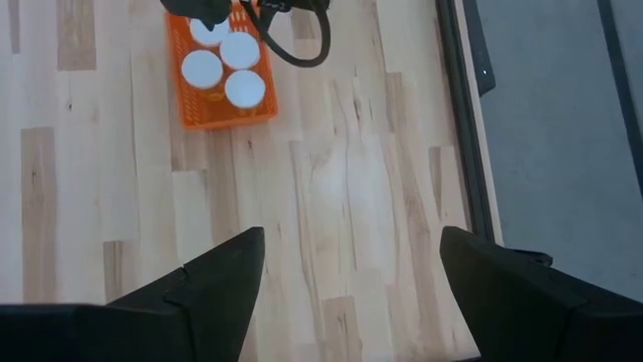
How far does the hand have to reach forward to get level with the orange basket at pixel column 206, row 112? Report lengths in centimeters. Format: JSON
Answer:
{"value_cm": 34.5}
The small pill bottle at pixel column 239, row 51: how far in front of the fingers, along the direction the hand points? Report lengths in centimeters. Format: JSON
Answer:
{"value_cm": 31.5}
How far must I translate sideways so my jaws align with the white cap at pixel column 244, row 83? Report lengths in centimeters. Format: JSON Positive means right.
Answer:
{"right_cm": -10.1}
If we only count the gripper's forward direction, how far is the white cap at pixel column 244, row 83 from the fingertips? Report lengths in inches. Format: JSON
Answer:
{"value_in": 11.7}
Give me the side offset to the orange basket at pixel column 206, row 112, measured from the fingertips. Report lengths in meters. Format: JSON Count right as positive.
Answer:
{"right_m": -0.165}
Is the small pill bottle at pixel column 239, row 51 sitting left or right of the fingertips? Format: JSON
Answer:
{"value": "left"}
